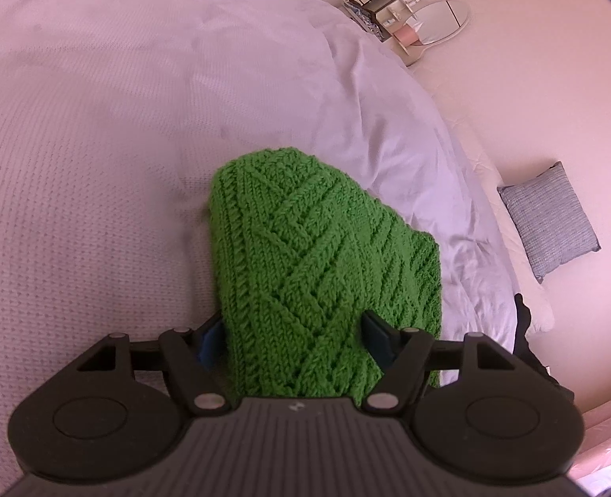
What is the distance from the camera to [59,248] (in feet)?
0.293

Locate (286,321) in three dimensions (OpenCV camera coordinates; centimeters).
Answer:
(-0.7, 2.9, 11.7)

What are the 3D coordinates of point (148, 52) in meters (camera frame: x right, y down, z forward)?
(-0.139, -0.176, 0.195)

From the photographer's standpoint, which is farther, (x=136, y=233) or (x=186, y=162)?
(x=186, y=162)

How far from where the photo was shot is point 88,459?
34mm

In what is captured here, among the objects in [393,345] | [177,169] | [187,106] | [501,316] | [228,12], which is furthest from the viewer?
[501,316]

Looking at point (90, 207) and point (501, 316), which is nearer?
point (90, 207)

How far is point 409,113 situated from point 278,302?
0.577 metres

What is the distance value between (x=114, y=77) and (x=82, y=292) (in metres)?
0.166

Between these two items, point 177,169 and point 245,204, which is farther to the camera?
point 177,169

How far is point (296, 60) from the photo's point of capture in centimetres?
40.8

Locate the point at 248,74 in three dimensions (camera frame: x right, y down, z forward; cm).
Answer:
(-6.5, -20.2, 29.8)

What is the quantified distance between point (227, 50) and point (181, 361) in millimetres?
349

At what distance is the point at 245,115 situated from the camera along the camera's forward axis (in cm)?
26.6

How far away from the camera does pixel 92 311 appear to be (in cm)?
9.3

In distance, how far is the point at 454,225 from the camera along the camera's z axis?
63.8cm

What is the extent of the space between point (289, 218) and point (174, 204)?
70 millimetres

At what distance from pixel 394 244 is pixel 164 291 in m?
0.153

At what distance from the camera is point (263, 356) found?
0.350 ft

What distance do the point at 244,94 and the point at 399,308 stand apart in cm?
25.4

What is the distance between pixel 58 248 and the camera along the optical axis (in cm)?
8.9

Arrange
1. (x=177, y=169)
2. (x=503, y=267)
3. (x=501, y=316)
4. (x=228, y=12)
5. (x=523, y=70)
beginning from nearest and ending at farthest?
(x=177, y=169)
(x=228, y=12)
(x=501, y=316)
(x=503, y=267)
(x=523, y=70)

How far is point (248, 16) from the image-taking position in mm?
366
